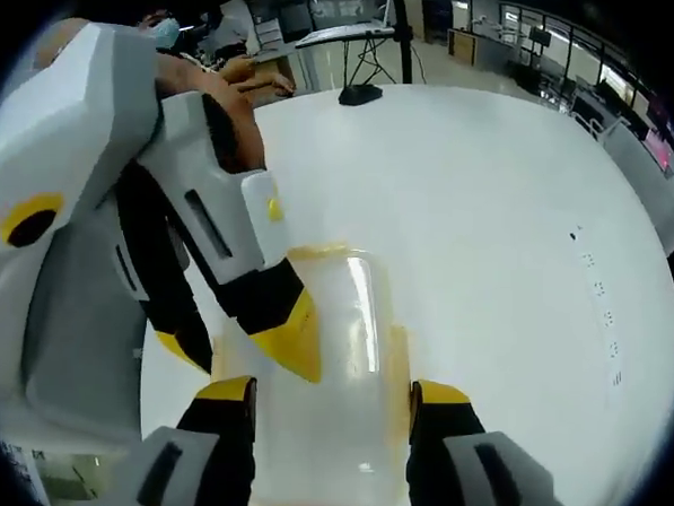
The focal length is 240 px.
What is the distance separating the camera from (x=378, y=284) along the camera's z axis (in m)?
0.219

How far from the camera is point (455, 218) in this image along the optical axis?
0.246 meters

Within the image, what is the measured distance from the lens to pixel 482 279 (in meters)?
0.204

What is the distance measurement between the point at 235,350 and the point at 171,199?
0.599 ft

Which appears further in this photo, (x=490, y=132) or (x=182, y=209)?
(x=490, y=132)

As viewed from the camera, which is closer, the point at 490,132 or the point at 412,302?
the point at 412,302

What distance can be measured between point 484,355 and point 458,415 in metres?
0.137

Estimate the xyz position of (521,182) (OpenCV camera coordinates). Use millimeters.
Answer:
(274, -109, 265)

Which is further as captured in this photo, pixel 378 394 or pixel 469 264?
pixel 469 264

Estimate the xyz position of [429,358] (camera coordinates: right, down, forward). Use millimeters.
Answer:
(79, 88, 176)

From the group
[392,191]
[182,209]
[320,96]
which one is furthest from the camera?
[320,96]

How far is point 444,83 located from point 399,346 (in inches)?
136.14

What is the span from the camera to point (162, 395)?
0.179m

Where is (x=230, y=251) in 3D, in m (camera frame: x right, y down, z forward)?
(-0.035, -0.001, 0.074)

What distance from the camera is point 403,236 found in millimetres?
243

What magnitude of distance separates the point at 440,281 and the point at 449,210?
9.3 centimetres

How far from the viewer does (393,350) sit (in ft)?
0.608

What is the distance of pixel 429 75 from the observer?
229.2 cm

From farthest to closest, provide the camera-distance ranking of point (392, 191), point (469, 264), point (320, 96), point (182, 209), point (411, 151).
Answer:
point (320, 96)
point (411, 151)
point (392, 191)
point (469, 264)
point (182, 209)

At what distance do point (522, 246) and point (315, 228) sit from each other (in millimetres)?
243

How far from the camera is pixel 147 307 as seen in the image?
9.8 centimetres

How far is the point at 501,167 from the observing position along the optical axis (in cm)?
28.4

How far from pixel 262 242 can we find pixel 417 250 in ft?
0.618
